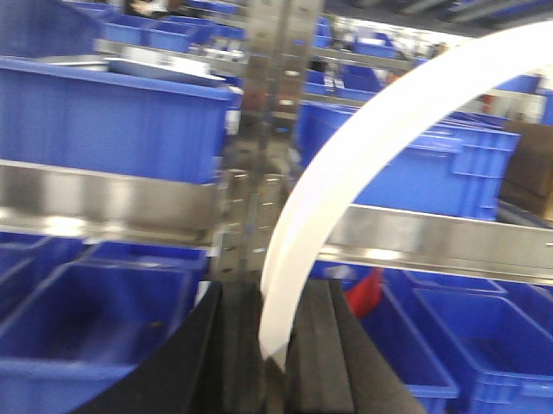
(1) Please give distance of pixel 439,369 from the slim white curved PVC pipe at 346,165.
Solution: 39.2 inches
(2) Please give distance of pixel 503,354 from pixel 308,298.
Solution: 49.7 inches
(3) Please give distance of pixel 315,247 from pixel 32,304.
Solution: 39.6 inches
(4) Please give distance of pixel 319,368 from pixel 424,254.
Solution: 28.5 inches
(5) From where this photo was taken, how far away is the slim white curved PVC pipe at 346,165?
Solution: 3.2 inches
(6) Camera distance of pixel 32,304?
Solution: 36.2 inches
